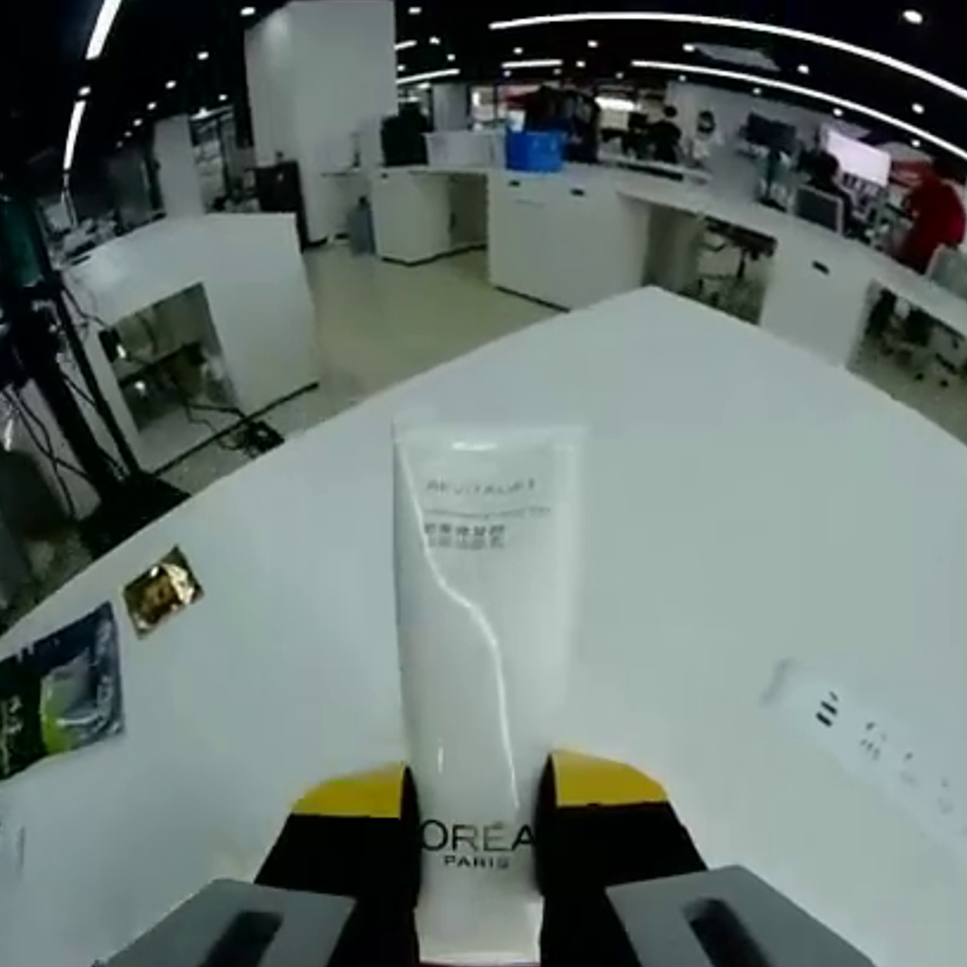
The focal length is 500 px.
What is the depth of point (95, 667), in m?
0.280
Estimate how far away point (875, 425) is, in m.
0.475
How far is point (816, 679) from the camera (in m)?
0.266
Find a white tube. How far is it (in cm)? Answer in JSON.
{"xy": [487, 498], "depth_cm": 9.8}
